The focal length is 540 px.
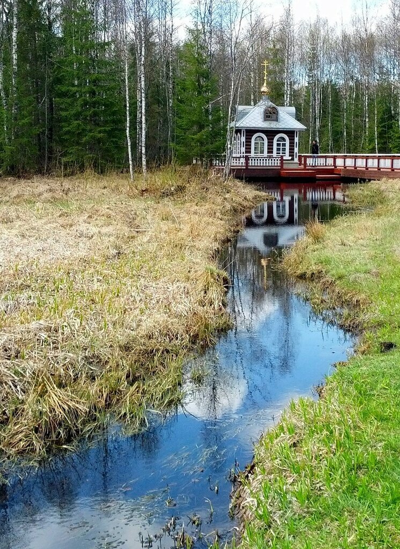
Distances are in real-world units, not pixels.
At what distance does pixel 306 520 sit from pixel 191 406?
2.63 m

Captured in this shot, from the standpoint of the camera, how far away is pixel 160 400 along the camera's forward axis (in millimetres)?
5934

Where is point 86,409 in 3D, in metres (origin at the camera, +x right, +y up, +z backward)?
(-1.14, -1.35, -5.42)

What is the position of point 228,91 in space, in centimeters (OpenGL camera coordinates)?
(206, 1343, -3972)

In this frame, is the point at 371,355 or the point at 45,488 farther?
the point at 371,355

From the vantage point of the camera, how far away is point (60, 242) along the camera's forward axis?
10.2 metres

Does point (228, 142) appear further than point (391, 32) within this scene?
No

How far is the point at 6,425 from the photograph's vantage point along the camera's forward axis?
505 cm

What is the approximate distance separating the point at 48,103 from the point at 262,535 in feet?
88.8

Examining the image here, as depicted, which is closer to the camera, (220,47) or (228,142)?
(228,142)

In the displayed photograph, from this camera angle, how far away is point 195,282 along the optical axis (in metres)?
8.92

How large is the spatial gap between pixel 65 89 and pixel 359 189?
13864 millimetres

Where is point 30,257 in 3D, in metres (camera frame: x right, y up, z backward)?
(-2.80, 0.28, -8.96)

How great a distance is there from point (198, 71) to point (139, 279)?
20.3m

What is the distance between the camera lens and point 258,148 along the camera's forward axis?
3512 cm

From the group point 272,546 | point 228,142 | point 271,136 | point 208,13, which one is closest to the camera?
point 272,546

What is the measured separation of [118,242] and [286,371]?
205 inches

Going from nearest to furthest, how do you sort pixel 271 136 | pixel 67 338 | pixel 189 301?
pixel 67 338 < pixel 189 301 < pixel 271 136

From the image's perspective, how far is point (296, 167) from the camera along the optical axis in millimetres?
31703

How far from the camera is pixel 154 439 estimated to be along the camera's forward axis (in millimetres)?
5223

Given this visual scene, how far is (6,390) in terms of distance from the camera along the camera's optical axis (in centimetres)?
520

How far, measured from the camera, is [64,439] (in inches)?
202

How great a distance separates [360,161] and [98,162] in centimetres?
1386
